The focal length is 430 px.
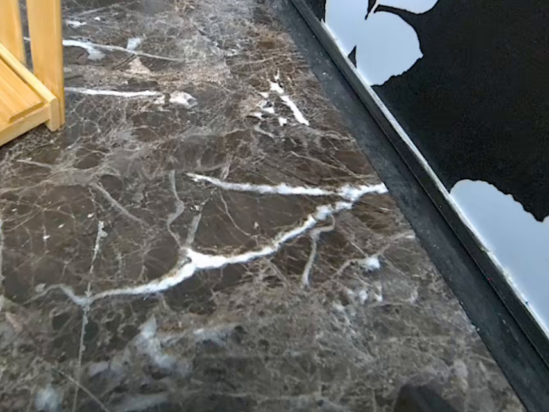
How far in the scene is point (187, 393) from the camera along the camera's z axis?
0.170 m

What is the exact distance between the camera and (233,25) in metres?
0.320

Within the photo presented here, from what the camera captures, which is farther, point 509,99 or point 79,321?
point 509,99

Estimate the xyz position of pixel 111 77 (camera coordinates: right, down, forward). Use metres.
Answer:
(-0.101, -0.074, 0.247)

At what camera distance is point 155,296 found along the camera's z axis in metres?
0.186

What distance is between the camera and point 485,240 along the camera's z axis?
347 mm

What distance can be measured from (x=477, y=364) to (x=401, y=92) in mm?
225

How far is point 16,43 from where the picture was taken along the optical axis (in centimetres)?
19.9

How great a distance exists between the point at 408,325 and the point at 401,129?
0.675 ft

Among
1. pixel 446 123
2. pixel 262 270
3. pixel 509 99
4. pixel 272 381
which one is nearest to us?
pixel 272 381

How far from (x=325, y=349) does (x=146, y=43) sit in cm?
20.5

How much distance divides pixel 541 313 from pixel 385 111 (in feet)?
0.573

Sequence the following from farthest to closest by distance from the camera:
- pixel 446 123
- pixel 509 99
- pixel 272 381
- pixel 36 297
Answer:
pixel 446 123, pixel 509 99, pixel 272 381, pixel 36 297

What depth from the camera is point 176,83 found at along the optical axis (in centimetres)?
26.4

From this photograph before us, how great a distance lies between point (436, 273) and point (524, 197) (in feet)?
0.366

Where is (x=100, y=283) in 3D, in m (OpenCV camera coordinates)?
(-0.076, 0.031, 0.179)

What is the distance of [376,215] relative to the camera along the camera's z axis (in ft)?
0.848

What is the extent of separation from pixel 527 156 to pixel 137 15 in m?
0.273

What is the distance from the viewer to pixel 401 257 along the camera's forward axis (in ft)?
0.815

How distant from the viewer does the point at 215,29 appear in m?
0.309

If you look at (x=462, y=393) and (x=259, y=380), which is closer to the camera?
(x=259, y=380)

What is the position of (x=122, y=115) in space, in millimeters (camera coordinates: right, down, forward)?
(-88, -48, 234)
